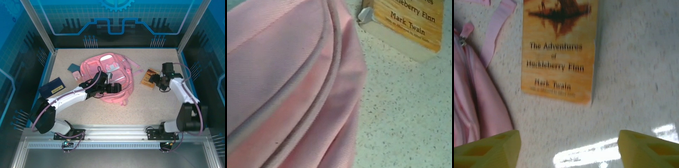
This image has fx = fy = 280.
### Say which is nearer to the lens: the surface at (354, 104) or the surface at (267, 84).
The surface at (267, 84)

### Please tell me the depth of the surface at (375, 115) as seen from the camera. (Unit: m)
0.307 metres

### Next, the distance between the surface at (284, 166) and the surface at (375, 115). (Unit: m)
0.168 metres

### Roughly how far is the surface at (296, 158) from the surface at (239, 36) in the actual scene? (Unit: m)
0.076 metres

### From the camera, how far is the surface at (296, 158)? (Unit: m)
0.160 metres

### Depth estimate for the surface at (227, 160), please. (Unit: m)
0.126 metres

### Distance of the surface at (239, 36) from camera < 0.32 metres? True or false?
True

